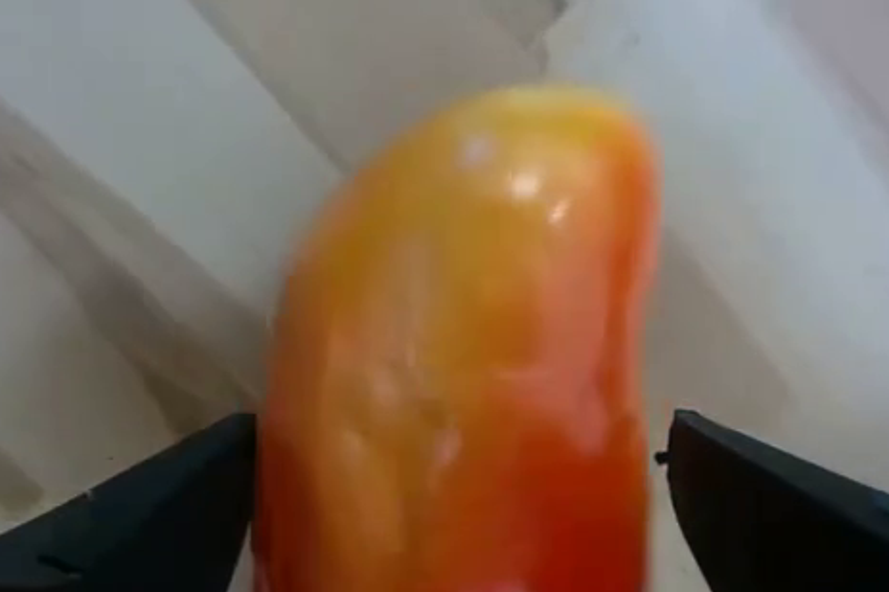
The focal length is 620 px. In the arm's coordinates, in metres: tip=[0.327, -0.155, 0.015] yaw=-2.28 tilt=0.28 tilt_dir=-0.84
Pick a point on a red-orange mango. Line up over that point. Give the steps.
Red-orange mango: pixel (458, 384)
Spot straight below the gripper: (478, 453)
Error right in the image ≈ -0.006 m
Error up in the image ≈ 0.015 m
Image right, in the arm's axes = (cos(yaw), sin(yaw)) = (cos(-2.28), sin(-2.28)) = (-0.651, -0.759)
Image up, in the arm's axes = (-sin(yaw), cos(yaw)) = (0.759, -0.651)
Move = error right × image right + error up × image up = -0.006 × (-0.651, -0.759) + 0.015 × (0.759, -0.651) = (0.015, -0.005) m
Goal = tip + move = (0.327, -0.155) + (0.015, -0.005) = (0.342, -0.160) m
Length of the move = √(0.015² + (-0.005)²) = 0.016 m
Lined up before moving (within 0.02 m)? 0.016 < 0.02, so yes
